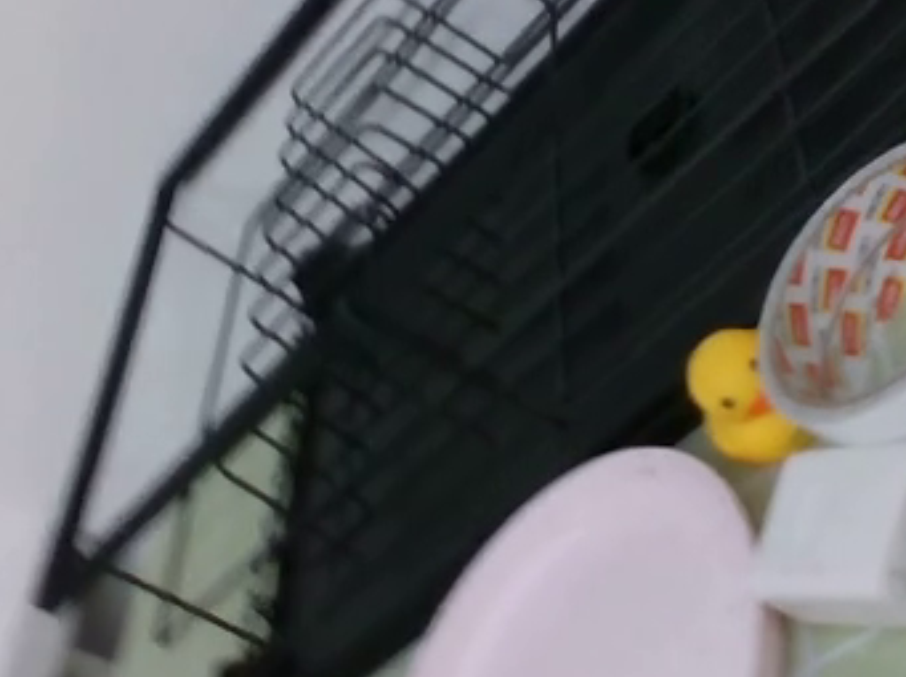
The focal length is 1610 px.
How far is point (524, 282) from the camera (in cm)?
65.0
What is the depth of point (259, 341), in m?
0.824
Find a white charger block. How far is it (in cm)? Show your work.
Pixel: (867, 537)
Edges: (872, 447), (872, 625)
Size in the image = 625 - 447 = 178 px
Actual size ~ 4.6 cm
Distance = focal length * actual size / size in the image = 1610 * 4.6 / 178 = 41.6 cm
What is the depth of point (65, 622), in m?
1.018
